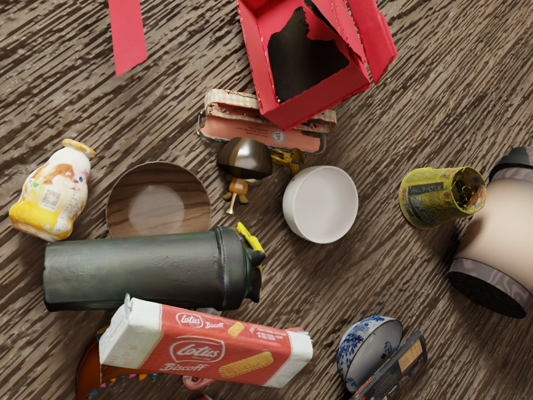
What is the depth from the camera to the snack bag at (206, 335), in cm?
55.7
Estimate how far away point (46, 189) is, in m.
0.517
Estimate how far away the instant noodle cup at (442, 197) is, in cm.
76.9
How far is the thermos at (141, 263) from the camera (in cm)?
54.9
